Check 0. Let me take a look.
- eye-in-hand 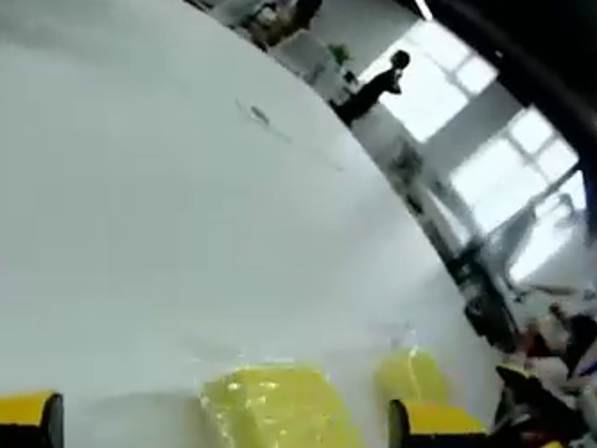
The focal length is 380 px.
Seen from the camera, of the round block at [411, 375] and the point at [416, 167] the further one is the point at [416, 167].
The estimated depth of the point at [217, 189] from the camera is 13.1 inches.
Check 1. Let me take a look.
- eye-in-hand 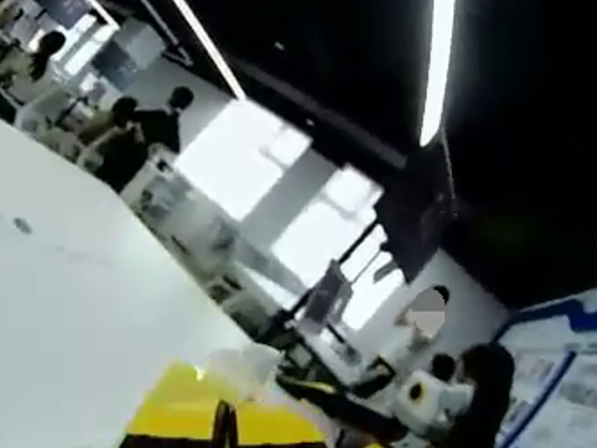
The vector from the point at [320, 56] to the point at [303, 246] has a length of 98.0 inches.
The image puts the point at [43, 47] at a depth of 85.0 inches.
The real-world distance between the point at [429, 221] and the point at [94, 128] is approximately 110.0 inches.
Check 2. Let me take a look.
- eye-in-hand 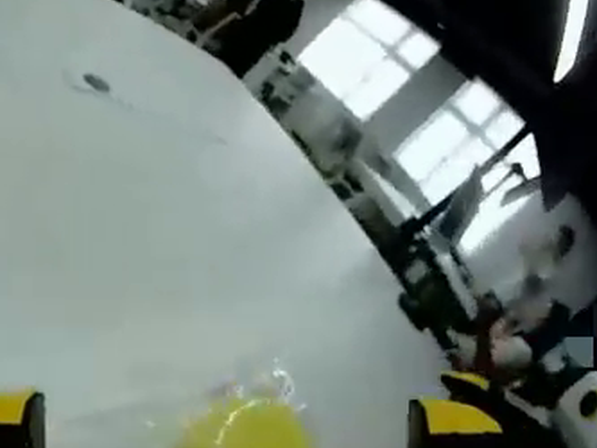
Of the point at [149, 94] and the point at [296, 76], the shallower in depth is the point at [149, 94].
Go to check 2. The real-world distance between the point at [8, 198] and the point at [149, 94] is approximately 14.4 inches.
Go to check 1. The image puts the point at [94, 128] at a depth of 111.7 inches.
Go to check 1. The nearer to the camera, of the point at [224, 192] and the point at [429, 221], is the point at [429, 221].
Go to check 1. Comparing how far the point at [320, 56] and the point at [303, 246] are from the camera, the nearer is the point at [320, 56].
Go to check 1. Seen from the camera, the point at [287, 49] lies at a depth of 163.3 inches.
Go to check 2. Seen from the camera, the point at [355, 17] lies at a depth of 203.9 inches.
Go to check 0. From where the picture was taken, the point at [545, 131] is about 164.1 inches away.
